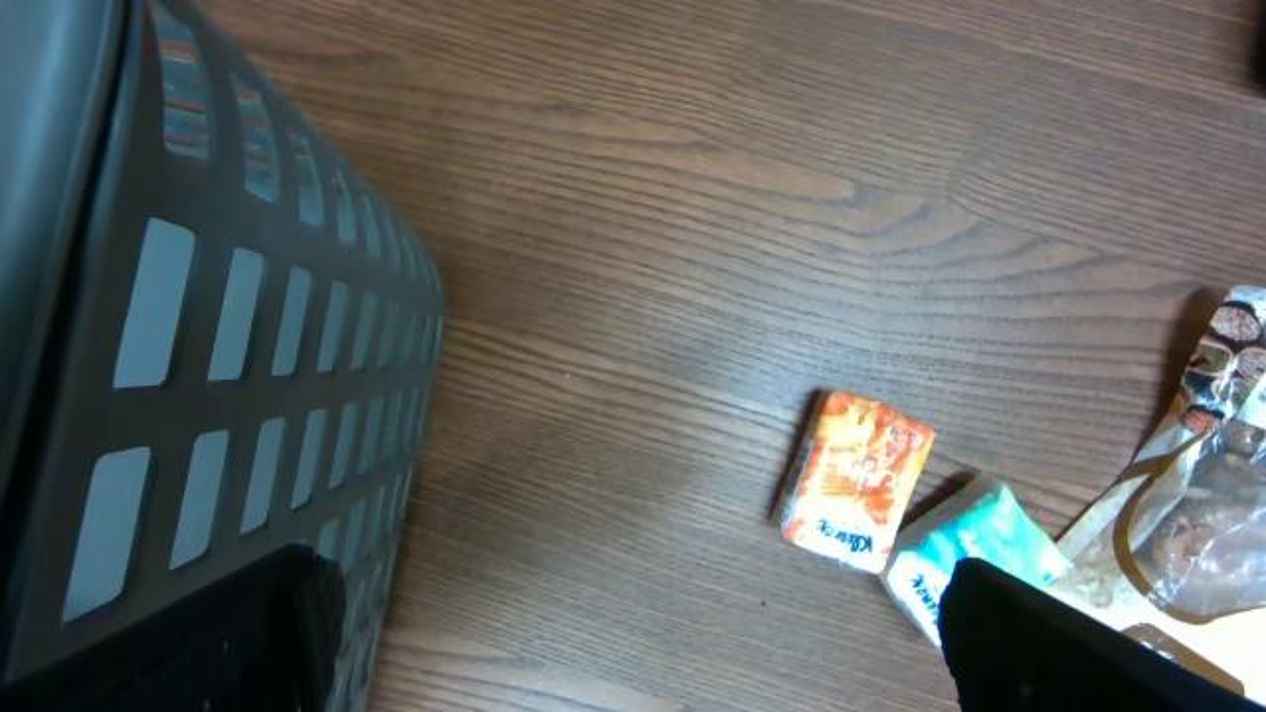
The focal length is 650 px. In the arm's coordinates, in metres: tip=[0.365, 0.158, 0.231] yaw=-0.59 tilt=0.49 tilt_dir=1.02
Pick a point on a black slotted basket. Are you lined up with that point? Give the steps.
Black slotted basket: at (222, 325)
Going straight down, the gripper lands at: (642, 439)
Error right in the image ~ -0.079 m
Error up in the image ~ 0.040 m
Image right, in the arm's axes = (cos(yaw), sin(yaw)) = (cos(-0.59), sin(-0.59)) = (0.831, -0.556)
Image up, in the arm's axes = (-sin(yaw), cos(yaw)) = (0.556, 0.831)
Move = error right * image right + error up * image up = -0.079 * (0.831, -0.556) + 0.040 * (0.556, 0.831) = (-0.043, 0.077) m
New position = tip + move = (0.365, 0.158) + (-0.043, 0.077) = (0.322, 0.235) m
Length of the move = sqrt((-0.043)**2 + 0.077**2) = 0.088 m
Lined up (within 0.02 m)? 0.088 >= 0.02, so no
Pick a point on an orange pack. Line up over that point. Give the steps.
Orange pack: at (863, 445)
Going straight down, the gripper lands at: (642, 439)
Error right in the image ~ 0.105 m
Error up in the image ~ 0.001 m
Image right, in the arm's axes = (cos(yaw), sin(yaw)) = (cos(-0.59), sin(-0.59)) = (0.831, -0.556)
Image up, in the arm's axes = (-sin(yaw), cos(yaw)) = (0.556, 0.831)
Move = error right * image right + error up * image up = 0.105 * (0.831, -0.556) + 0.001 * (0.556, 0.831) = (0.088, -0.058) m
New position = tip + move = (0.365, 0.158) + (0.088, -0.058) = (0.453, 0.100) m
Length of the move = sqrt(0.088**2 + (-0.058)**2) = 0.105 m
Lined up before moving (within 0.02 m)? 0.105 >= 0.02, so no
